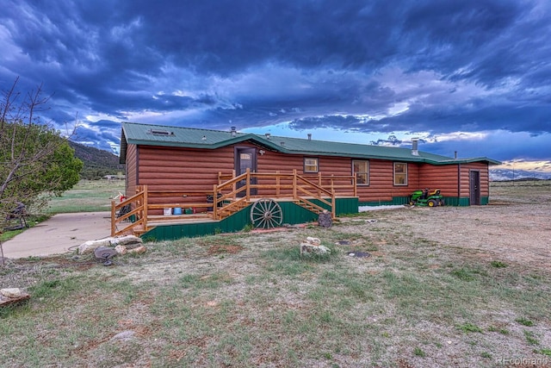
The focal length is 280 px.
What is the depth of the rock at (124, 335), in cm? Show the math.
Edge pixels: (111, 338), (135, 334)
Physical span ≈ 25.7 cm
Span in pixels = √((135 − 111)² + (338 − 334)²) = 24 px
Distance from the camera = focal length × physical span / span in pixels = 280 × 25.7 / 24 = 299.8 cm
